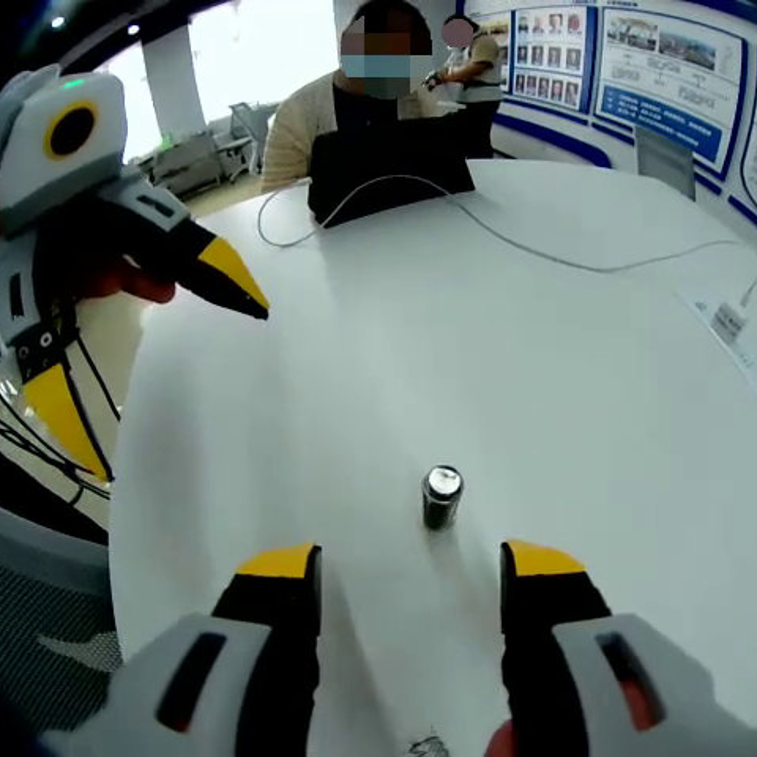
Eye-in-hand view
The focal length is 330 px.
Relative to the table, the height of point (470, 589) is 0 cm.
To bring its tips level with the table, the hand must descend 3 cm.
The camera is 17 cm above the table.
